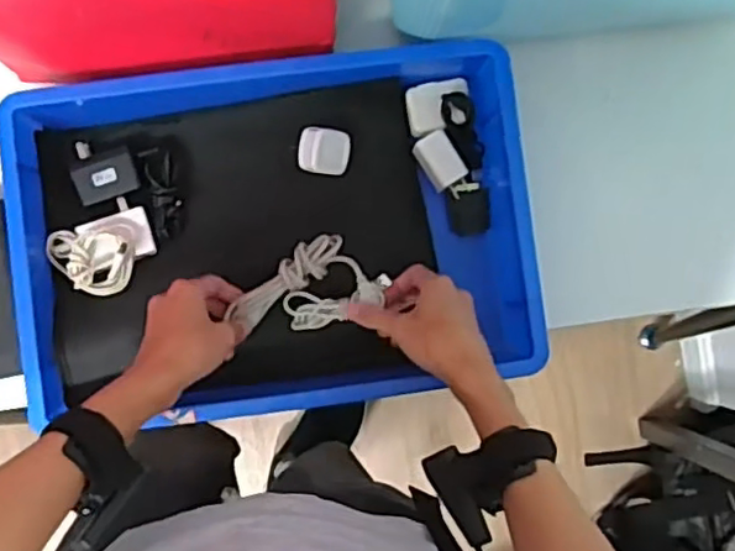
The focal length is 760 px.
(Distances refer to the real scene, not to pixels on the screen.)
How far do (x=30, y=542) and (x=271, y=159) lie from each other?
0.395 m

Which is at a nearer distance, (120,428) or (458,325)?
(120,428)

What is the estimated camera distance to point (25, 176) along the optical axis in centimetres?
64.1

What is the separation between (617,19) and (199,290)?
1.520 feet

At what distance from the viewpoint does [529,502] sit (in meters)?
0.505

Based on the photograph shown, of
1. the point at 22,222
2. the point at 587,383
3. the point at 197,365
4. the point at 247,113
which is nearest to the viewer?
the point at 197,365

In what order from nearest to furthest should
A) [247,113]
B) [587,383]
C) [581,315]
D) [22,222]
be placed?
1. [22,222]
2. [247,113]
3. [581,315]
4. [587,383]

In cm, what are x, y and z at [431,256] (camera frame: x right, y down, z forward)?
(6.1, -1.8, 72.2)

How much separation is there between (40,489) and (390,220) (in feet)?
1.297

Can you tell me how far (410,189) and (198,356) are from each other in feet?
0.869

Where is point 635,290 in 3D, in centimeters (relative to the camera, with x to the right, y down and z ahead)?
(26.7, 1.5, 76.8)

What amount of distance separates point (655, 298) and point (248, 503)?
442mm

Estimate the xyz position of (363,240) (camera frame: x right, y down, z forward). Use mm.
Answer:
(-4, -34, 735)

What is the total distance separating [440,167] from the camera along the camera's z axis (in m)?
0.685

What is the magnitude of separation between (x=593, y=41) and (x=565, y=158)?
116 millimetres

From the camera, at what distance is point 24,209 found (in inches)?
25.07

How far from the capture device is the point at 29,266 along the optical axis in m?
0.634

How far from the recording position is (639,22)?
28.45 inches

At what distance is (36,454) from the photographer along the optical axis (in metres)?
0.460

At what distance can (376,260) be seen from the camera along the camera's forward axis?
0.735 m

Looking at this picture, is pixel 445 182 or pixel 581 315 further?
pixel 581 315

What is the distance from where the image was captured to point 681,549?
1.359 metres

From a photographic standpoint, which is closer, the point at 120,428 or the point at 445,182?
the point at 120,428
